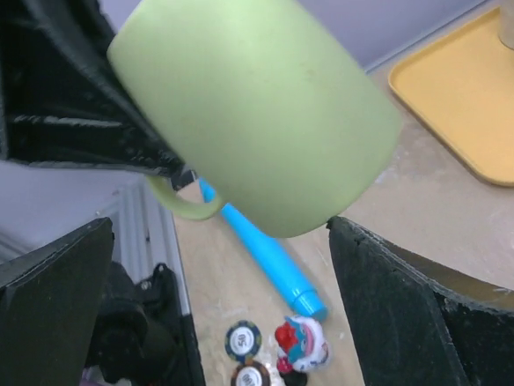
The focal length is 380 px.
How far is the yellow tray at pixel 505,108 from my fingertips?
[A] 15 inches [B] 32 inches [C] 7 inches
[A] 15 inches
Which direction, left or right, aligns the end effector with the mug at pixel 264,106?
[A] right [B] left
[A] right
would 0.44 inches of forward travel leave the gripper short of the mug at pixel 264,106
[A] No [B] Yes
[B] Yes
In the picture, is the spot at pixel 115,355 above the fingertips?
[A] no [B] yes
[A] no
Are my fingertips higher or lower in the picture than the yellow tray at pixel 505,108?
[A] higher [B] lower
[B] lower
